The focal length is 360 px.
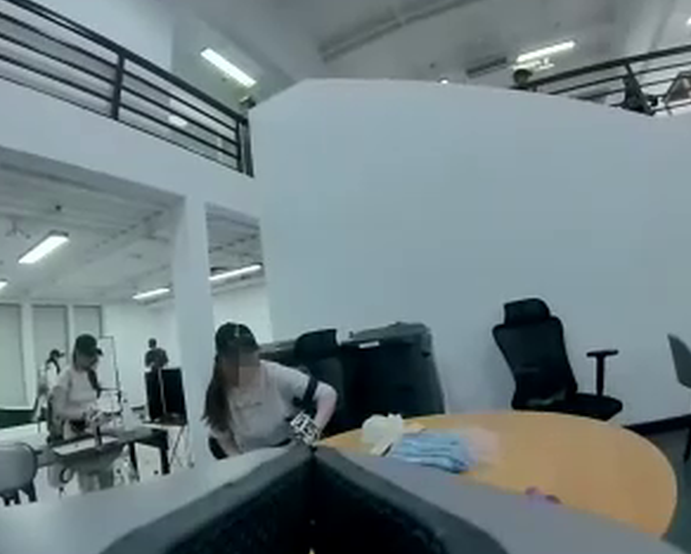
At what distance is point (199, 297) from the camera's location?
2650 mm

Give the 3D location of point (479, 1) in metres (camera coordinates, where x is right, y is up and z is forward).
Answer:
(2.248, 4.451, 4.794)

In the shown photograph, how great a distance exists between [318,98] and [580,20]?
578.3 cm

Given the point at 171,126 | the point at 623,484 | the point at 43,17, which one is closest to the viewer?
the point at 623,484

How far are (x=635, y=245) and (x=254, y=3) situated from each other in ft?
17.791

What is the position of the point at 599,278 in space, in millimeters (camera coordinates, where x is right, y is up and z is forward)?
(1798, -13, 2258)

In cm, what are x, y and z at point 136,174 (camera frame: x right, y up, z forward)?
(-152.4, 75.7, 229.7)

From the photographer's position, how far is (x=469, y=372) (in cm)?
256.4

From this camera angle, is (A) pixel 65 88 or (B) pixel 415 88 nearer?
(A) pixel 65 88

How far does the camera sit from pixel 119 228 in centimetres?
352.1

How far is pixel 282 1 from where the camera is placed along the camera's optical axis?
184.08 inches

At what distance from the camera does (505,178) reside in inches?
99.81

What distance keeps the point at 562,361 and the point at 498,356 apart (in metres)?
0.457

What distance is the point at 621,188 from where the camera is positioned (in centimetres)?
221.1

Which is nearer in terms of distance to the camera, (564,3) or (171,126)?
(171,126)

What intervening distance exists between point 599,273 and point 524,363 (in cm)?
86.0

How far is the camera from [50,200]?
8.333 feet

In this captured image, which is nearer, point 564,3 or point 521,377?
point 521,377

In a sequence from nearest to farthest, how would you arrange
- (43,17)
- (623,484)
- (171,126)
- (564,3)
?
(623,484) → (43,17) → (171,126) → (564,3)

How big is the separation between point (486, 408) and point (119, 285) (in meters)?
5.413

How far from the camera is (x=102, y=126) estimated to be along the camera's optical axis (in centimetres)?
208.3

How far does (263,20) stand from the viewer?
175.34 inches

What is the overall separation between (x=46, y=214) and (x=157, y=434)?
2.421 metres
